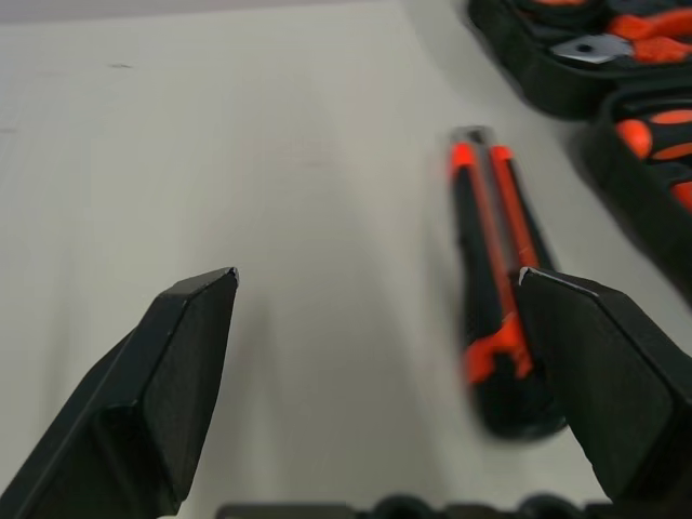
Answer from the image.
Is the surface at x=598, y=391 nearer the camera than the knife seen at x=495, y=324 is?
Yes.

